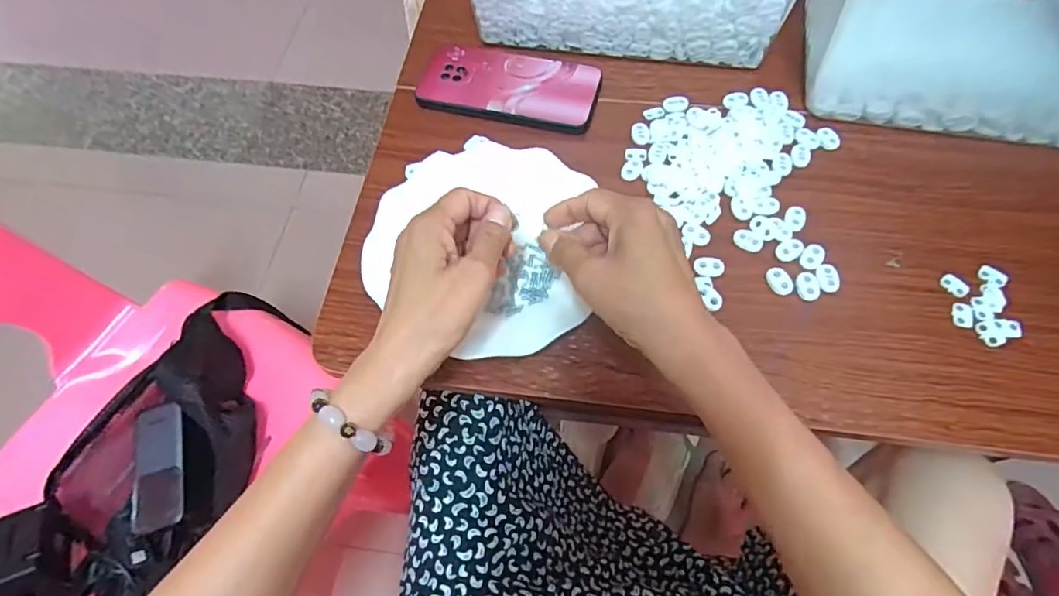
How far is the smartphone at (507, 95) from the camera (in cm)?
51.3
